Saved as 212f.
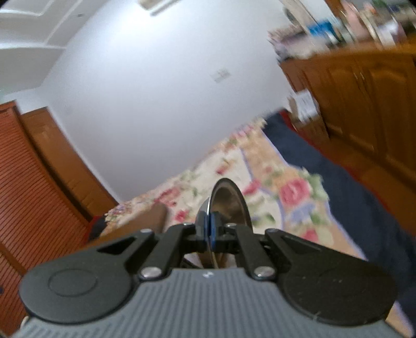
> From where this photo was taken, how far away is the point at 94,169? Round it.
2.2 metres
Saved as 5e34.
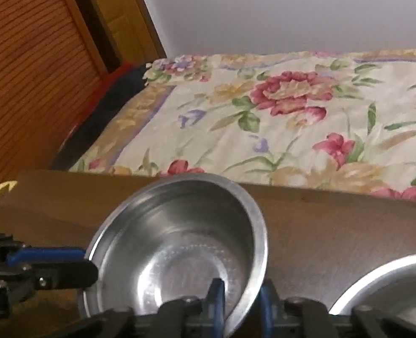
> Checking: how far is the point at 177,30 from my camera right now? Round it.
2.1 metres
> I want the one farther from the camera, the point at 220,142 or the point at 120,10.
The point at 120,10
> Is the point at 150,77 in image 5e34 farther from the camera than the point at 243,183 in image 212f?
Yes
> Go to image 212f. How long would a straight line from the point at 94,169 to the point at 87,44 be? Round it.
1.6 metres
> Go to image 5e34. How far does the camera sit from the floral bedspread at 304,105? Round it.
0.8 metres
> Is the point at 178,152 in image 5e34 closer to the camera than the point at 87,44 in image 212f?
Yes
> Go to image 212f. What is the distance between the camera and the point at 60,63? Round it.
1.6 metres
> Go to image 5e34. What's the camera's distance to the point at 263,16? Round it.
1.7 metres
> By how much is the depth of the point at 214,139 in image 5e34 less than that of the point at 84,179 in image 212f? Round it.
1.2 metres
